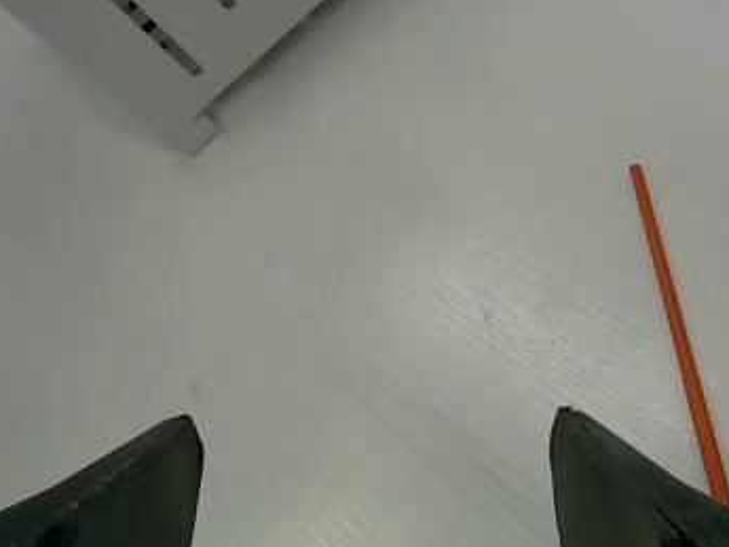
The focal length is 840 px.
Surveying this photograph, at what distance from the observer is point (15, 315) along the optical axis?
42.4cm

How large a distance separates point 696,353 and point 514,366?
2.56 inches

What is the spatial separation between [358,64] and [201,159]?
88 mm

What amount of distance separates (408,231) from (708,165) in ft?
0.392

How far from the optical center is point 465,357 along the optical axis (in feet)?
1.047

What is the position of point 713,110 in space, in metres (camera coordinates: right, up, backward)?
(0.132, 0.061, -0.313)

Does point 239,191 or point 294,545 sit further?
point 239,191

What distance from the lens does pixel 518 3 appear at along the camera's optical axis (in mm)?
365

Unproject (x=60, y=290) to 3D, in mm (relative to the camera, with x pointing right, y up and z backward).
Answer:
(-150, -9, -418)

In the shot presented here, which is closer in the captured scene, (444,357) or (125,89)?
(444,357)

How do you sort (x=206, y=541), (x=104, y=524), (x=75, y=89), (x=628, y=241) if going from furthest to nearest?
(x=75, y=89)
(x=206, y=541)
(x=628, y=241)
(x=104, y=524)

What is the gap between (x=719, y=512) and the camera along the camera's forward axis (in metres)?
0.094

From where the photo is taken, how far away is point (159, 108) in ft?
1.244

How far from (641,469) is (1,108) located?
46.0 cm

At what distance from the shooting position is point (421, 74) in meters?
0.373

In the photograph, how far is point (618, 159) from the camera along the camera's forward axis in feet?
1.056

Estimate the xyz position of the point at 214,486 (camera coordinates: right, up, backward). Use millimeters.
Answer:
(-62, -89, -345)

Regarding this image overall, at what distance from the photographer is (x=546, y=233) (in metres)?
0.324

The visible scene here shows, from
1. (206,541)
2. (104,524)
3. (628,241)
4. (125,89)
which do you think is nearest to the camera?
(104,524)

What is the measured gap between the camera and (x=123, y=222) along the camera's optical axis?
0.415 m

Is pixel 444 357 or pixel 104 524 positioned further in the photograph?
pixel 444 357

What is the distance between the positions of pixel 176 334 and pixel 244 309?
35mm
